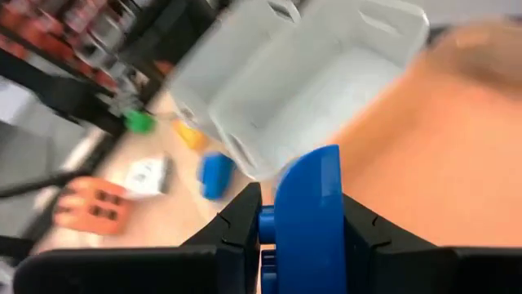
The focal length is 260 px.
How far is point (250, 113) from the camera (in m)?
0.333
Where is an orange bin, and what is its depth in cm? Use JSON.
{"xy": [430, 144], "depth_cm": 23.4}
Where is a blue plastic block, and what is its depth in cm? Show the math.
Location: (216, 168)
Edge pixels: (208, 199), (221, 153)
Apparent span = sqrt((221 - 208)^2 + (199 - 153)^2) = 48 px
Actual span ≈ 6.1 cm
Depth = focal length * actual span / apparent span = 260 * 6.1 / 48 = 33.0 cm
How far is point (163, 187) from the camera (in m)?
0.426
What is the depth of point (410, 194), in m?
0.226
